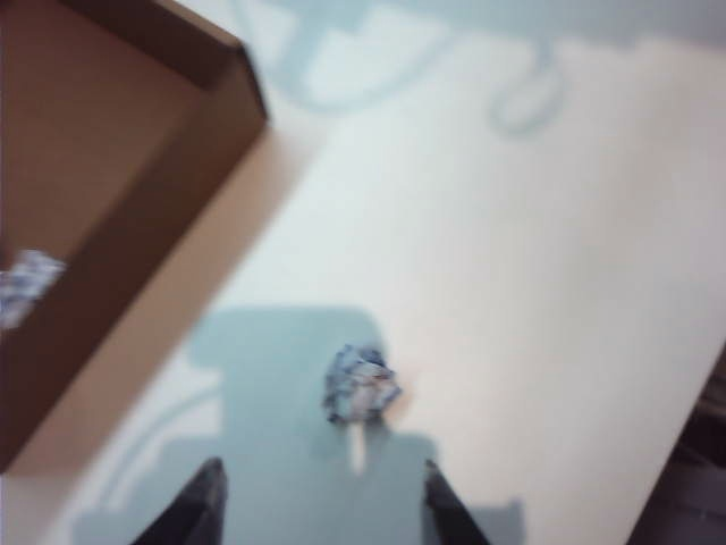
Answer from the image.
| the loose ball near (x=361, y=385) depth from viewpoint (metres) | 0.213 |
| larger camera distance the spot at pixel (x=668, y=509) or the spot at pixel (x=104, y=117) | spot at pixel (x=104, y=117) |
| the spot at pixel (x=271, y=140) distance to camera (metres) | 0.263 |
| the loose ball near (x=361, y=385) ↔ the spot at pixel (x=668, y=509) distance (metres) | 0.144 |
